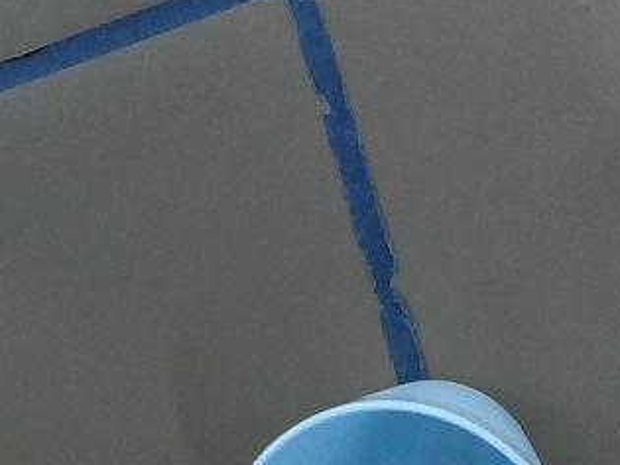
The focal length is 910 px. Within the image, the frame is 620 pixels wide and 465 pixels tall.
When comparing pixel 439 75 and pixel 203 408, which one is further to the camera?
pixel 203 408

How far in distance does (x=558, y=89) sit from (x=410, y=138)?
0.150ft

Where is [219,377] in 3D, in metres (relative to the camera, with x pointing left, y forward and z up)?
(0.028, 0.291, -0.045)

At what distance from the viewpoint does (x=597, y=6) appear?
257 millimetres

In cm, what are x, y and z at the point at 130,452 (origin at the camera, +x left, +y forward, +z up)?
(5.7, 29.9, -6.9)

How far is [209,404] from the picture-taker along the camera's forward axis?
292 millimetres

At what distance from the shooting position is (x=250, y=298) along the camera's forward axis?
0.943ft

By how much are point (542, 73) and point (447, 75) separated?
0.028 m

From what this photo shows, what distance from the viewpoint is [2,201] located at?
12.16 inches

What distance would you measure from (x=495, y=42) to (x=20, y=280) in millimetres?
172

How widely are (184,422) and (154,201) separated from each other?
0.070 metres

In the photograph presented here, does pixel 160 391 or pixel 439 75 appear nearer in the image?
pixel 439 75

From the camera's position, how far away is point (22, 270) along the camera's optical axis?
1.010ft

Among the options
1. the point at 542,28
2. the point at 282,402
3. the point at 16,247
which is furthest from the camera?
the point at 16,247

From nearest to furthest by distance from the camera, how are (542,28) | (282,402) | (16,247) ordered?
(542,28) < (282,402) < (16,247)

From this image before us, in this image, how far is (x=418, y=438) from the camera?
269mm

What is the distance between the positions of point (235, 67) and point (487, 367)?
0.120 meters

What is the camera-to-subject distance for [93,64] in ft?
0.981

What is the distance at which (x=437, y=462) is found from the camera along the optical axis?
269 millimetres

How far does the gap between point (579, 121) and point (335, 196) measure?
76mm

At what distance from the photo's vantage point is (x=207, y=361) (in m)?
0.292

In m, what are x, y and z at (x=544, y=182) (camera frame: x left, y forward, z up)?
(-0.068, 0.263, 0.015)

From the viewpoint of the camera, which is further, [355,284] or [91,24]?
[91,24]
